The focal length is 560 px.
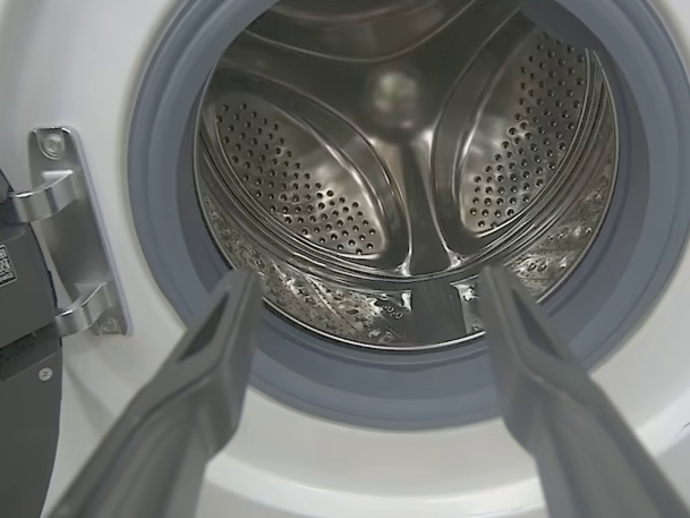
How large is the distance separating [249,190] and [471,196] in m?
0.30

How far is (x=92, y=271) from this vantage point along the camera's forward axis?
1.216 feet

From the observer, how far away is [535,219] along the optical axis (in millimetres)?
742

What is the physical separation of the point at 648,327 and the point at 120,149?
0.36 m

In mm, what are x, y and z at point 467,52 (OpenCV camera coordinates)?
(145, -247, 655)

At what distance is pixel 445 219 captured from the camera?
75.7 centimetres

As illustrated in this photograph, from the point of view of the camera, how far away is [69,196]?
0.34 m

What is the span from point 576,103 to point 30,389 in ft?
2.14

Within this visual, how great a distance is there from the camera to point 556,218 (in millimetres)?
723

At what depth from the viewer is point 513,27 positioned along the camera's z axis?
25.11 inches

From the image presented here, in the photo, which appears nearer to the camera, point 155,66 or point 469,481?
point 155,66

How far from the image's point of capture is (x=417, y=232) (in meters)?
0.77

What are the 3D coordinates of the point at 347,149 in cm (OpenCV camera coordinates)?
(0.2, -14.2, 72.1)

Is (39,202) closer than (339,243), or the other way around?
(39,202)

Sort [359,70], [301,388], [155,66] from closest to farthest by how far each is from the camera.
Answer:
[155,66] < [301,388] < [359,70]

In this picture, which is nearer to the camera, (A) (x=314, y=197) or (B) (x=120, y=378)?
(B) (x=120, y=378)

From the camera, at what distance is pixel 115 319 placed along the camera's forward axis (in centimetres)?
38.6

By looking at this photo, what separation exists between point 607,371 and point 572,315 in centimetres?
4.5

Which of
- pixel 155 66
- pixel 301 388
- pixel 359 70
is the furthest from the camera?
pixel 359 70

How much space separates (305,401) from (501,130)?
45.7cm

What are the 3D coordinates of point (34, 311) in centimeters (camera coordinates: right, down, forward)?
(-17.5, 2.9, 32.2)

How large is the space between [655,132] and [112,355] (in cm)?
38.0

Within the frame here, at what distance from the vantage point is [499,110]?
2.265 ft
